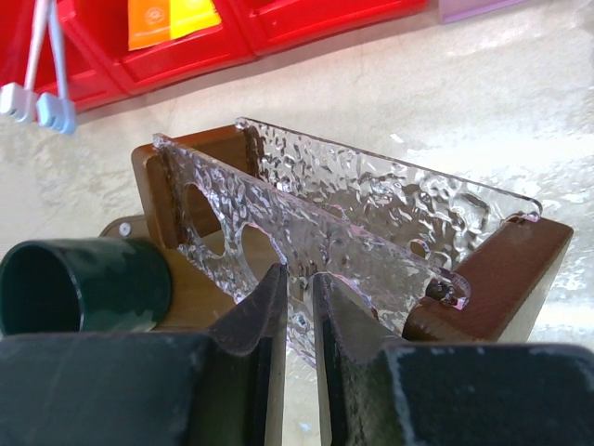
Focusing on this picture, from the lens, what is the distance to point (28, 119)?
1.037 ft

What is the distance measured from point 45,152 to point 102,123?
0.09m

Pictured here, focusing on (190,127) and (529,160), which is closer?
(529,160)

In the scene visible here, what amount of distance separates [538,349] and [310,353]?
13.0 cm

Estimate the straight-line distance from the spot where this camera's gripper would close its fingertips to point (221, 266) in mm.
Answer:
58

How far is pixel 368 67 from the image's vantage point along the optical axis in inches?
10.29

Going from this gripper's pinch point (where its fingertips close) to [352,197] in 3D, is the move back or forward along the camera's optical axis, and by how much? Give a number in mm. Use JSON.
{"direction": "forward", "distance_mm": 40}

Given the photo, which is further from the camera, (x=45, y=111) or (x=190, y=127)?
(x=190, y=127)

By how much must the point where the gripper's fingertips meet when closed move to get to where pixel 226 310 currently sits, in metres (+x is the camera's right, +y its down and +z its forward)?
(-0.059, 0.047, 0.137)

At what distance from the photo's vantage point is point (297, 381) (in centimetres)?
29.6

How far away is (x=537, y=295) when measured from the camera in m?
0.11

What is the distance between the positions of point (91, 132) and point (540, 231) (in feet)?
1.29

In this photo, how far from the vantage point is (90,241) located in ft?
0.85

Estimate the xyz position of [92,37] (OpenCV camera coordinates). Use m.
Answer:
(-0.157, -0.141, 0.267)

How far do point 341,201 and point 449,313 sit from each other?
0.11m

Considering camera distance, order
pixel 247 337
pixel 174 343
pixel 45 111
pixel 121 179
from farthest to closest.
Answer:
1. pixel 121 179
2. pixel 45 111
3. pixel 247 337
4. pixel 174 343

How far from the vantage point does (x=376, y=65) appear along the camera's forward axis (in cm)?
25.9

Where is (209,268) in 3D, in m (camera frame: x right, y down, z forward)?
(-0.053, 0.022, 0.203)

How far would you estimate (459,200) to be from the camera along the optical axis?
15.5cm

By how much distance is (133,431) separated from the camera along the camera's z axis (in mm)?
29

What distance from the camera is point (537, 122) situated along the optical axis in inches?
8.88

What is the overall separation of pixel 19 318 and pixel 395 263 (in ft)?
0.93

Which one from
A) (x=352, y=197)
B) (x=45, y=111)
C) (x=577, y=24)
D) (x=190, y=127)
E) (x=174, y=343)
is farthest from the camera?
(x=190, y=127)

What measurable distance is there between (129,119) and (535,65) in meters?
0.33

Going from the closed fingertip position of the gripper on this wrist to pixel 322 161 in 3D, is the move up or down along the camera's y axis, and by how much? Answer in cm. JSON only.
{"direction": "up", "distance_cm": 5.4}

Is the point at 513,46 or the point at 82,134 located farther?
the point at 82,134

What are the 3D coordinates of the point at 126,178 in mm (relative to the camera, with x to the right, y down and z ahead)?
(-171, -48, 349)
